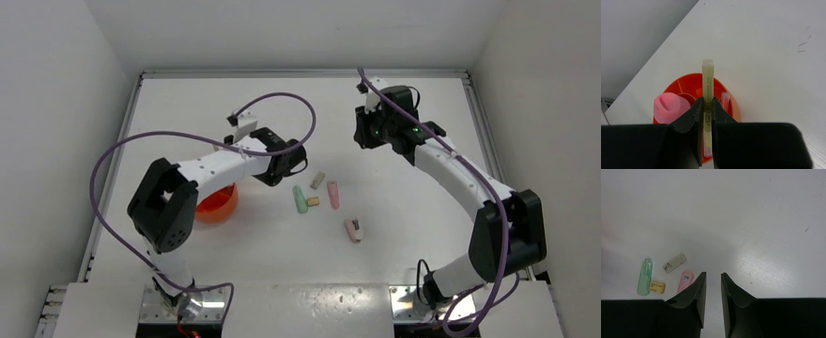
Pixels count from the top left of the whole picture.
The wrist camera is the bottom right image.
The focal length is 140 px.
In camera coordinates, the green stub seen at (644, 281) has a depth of 12 in.
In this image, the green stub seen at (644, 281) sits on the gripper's left.
